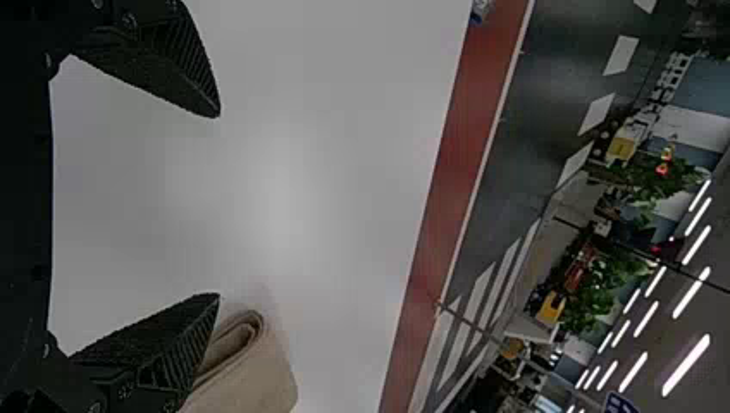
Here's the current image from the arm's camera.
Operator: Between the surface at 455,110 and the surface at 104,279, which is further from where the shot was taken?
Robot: the surface at 455,110
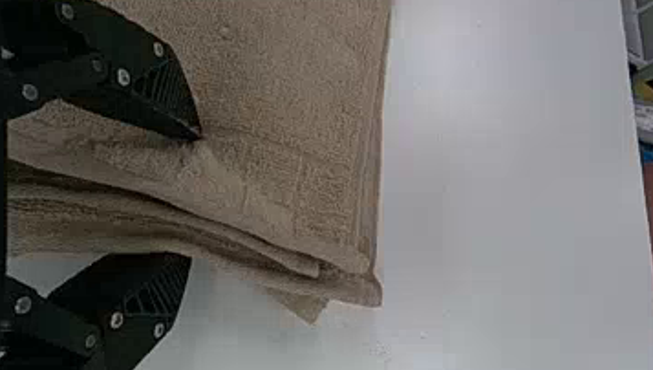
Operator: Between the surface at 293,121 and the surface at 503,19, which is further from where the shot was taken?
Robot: the surface at 503,19
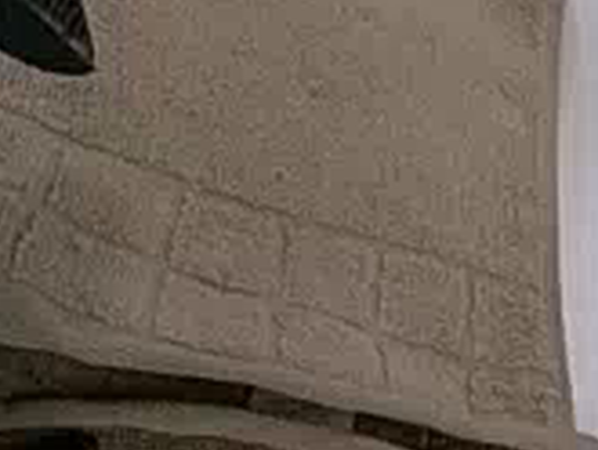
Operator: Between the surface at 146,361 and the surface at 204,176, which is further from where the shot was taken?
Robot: the surface at 204,176
